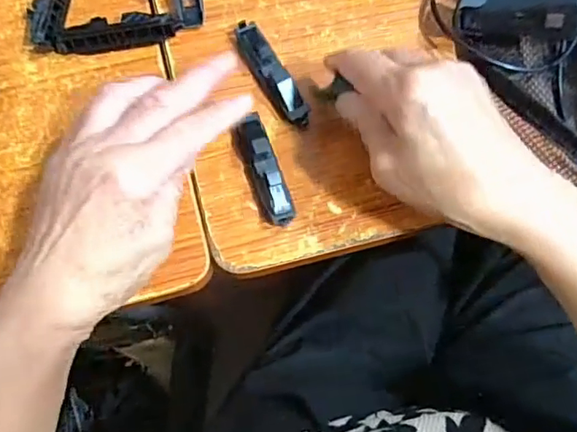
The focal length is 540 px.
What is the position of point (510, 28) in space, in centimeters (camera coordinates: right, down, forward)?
(14.6, -12.3, 35.0)

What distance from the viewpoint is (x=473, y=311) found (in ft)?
1.605

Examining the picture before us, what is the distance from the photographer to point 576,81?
1.229ft

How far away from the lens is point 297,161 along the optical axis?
0.352 meters

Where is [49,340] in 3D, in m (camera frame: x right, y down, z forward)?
(-0.119, 0.062, 0.273)

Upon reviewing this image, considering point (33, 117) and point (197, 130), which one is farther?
point (33, 117)

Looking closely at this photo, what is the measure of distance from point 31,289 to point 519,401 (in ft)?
1.301

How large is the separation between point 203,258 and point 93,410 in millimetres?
546

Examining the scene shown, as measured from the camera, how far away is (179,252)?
0.333m

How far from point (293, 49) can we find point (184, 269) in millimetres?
166

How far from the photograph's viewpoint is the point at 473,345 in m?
0.487

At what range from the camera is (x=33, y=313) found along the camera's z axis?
27.2cm

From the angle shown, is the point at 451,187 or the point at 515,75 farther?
the point at 515,75

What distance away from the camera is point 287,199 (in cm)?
33.6

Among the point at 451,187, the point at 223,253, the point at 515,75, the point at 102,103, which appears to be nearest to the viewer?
the point at 451,187

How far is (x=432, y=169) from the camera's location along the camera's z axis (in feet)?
0.886

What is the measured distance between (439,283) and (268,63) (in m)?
0.255

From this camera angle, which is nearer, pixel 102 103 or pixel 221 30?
pixel 102 103

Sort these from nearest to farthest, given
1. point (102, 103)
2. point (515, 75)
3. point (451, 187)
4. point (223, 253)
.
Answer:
point (451, 187) → point (102, 103) → point (223, 253) → point (515, 75)

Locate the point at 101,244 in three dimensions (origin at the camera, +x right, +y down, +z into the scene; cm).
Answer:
(-9.4, 1.4, 27.4)

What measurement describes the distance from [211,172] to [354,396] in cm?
22.0

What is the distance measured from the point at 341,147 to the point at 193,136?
0.107 m

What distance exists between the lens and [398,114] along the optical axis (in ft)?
0.899
